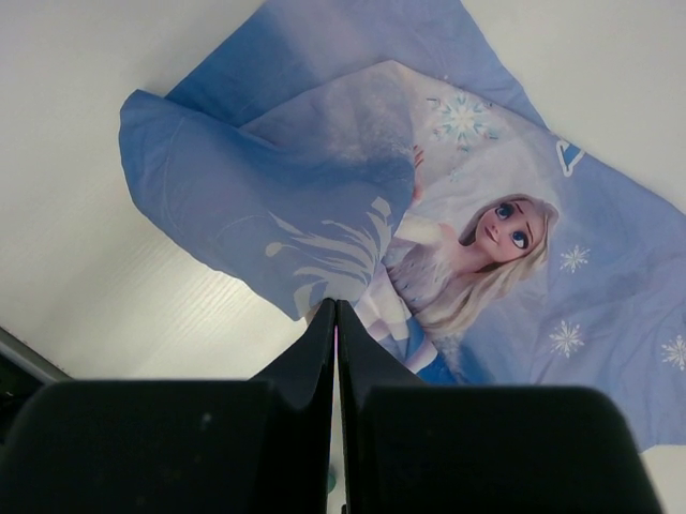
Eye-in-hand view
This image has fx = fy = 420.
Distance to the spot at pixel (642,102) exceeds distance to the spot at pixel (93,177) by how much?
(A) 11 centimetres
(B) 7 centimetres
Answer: B
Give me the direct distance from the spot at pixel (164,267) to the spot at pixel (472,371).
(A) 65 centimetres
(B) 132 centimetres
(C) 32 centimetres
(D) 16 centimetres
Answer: C
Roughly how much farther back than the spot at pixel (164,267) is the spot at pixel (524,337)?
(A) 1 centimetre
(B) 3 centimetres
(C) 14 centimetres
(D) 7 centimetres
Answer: D
